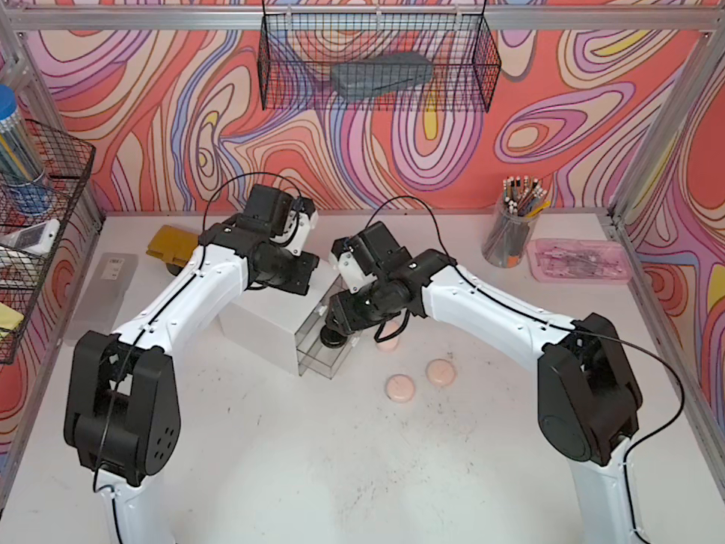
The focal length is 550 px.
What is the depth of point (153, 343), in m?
0.516
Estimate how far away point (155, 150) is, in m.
1.135
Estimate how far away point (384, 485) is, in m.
0.857
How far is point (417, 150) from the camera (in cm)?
115.0
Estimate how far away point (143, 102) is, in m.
1.053
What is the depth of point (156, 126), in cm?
109.2
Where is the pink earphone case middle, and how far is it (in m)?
(441, 372), 0.956 m
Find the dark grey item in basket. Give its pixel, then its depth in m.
(393, 69), 0.895 m
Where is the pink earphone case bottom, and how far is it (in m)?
(399, 387), 0.942 m
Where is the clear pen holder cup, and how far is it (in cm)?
(510, 235), 108.4 cm
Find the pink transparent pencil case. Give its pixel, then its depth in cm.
(558, 260), 113.6 cm
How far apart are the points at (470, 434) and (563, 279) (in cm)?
39.5
